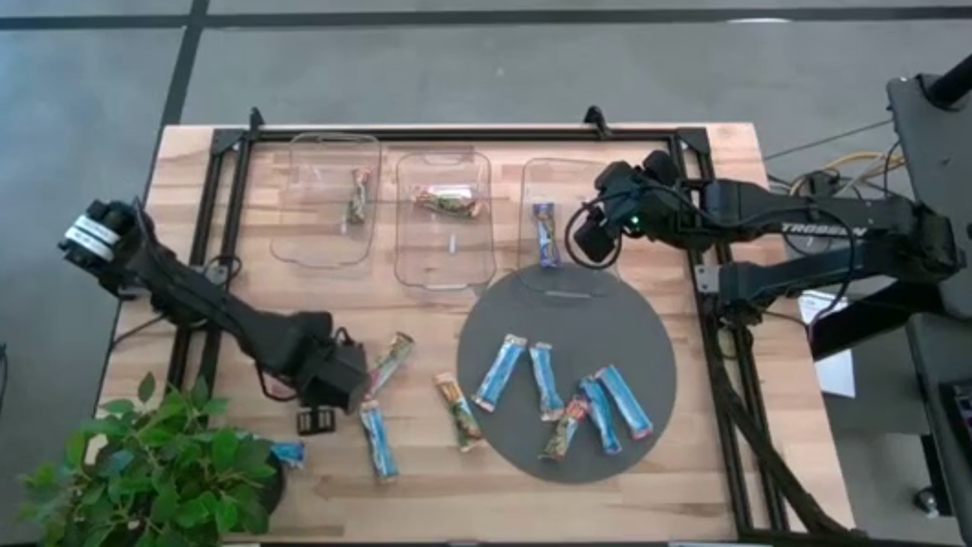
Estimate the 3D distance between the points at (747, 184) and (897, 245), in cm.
17.7
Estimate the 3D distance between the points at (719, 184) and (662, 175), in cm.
14.4
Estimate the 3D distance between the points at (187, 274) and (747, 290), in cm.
77.9
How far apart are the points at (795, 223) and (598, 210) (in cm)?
25.9
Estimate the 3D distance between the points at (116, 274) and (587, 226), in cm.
60.9
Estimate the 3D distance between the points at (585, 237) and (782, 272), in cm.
29.8
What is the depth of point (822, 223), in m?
0.676
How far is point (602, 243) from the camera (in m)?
0.845
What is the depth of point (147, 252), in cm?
65.6
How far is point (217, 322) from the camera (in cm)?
68.7
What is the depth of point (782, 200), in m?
0.698
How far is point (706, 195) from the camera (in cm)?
71.8
